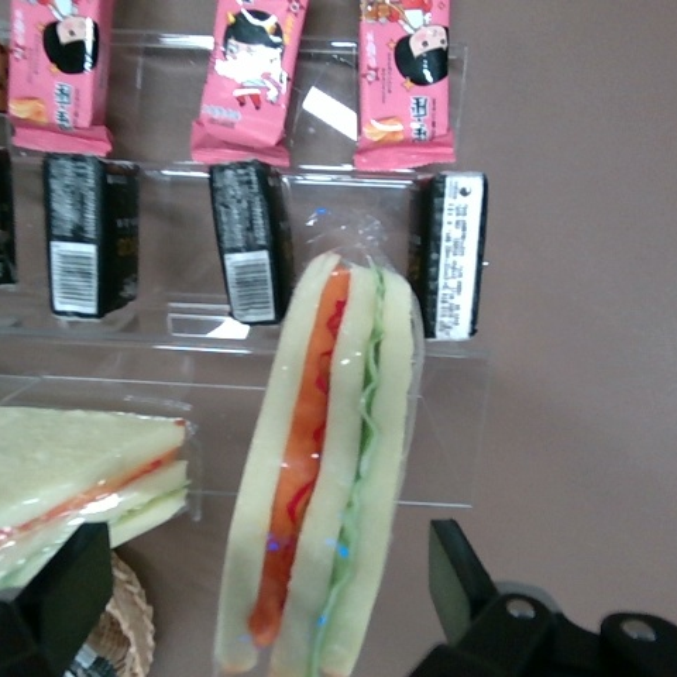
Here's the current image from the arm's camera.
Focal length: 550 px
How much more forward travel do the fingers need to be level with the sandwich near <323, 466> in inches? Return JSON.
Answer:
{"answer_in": 1.2}
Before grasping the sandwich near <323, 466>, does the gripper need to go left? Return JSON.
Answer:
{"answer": false}
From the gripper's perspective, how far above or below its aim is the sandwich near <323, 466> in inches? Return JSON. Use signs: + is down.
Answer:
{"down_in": -0.3}
